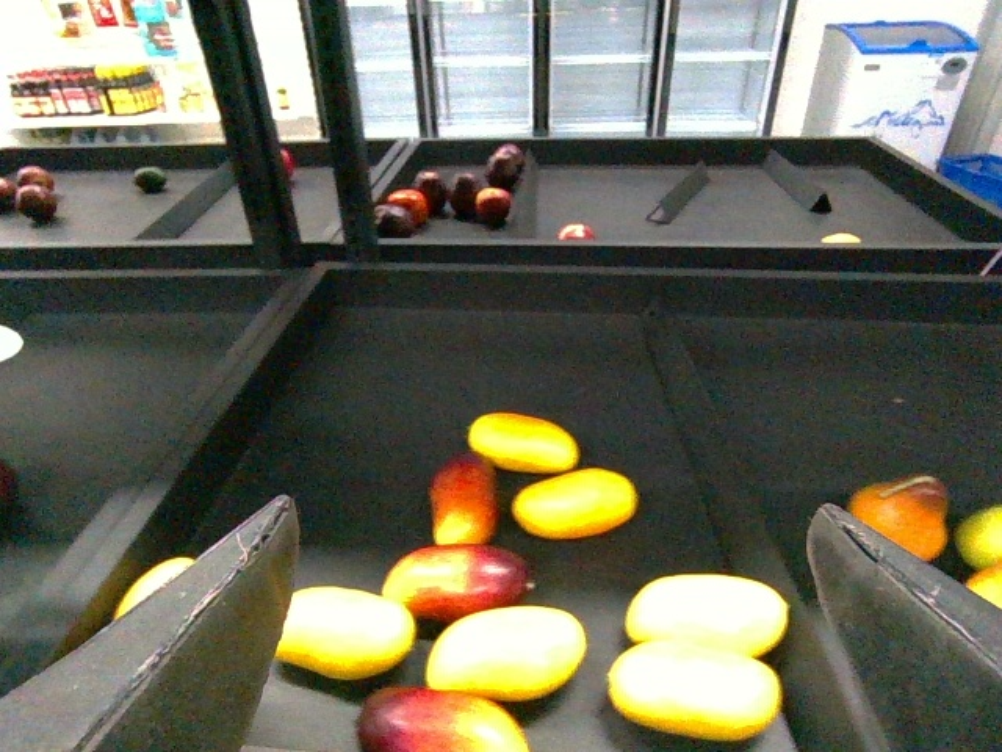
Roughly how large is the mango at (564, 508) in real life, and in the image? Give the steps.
Actual size: about 11.6 cm
Edges: (518, 521), (634, 489)
Size in the image = sqrt((634 - 518)^2 + (521 - 489)^2) = 120 px
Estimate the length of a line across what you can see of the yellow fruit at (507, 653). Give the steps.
Actual size: about 11.0 cm
Edges: (431, 653), (584, 653)
Size in the image = 584 - 431 = 153 px
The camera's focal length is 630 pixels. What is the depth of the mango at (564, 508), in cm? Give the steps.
Depth = focal length * actual size / size in the image = 630 * 11.6 / 120 = 60.9 cm
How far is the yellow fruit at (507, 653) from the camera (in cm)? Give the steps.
Depth = focal length * actual size / size in the image = 630 * 11.0 / 153 = 45.3 cm
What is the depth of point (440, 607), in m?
0.48
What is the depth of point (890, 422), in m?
0.74
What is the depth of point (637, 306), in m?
0.96
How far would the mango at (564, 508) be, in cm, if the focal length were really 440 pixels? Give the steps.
Depth = focal length * actual size / size in the image = 440 * 11.6 / 120 = 42.5 cm
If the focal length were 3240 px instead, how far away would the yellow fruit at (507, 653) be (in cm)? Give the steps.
Depth = focal length * actual size / size in the image = 3240 * 11.0 / 153 = 232.9 cm
